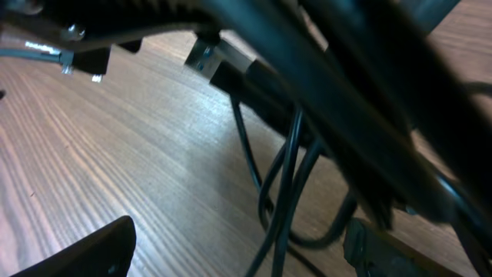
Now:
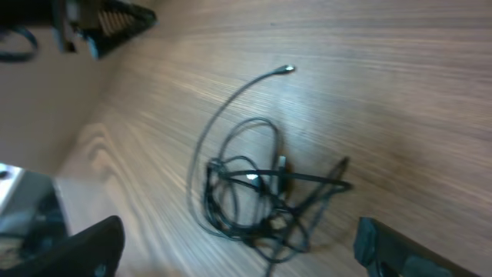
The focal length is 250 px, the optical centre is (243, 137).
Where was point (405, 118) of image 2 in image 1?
out of view
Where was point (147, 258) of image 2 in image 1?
out of view
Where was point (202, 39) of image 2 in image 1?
out of view
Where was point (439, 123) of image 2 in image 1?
out of view
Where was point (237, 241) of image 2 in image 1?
out of view
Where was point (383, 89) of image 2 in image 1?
[471, 81]
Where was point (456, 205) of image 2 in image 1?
out of view
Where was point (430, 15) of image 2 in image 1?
out of view
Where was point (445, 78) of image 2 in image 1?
out of view
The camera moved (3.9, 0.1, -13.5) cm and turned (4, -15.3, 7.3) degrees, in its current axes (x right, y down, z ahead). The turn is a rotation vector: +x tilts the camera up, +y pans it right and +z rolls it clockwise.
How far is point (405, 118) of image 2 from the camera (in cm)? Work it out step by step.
In image 1: out of view, so can't triangulate
Depth by eye ≈ 23.5 cm
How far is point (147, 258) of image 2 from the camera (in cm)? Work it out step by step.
In image 1: out of view, so can't triangulate
Depth by eye ≈ 38.5 cm
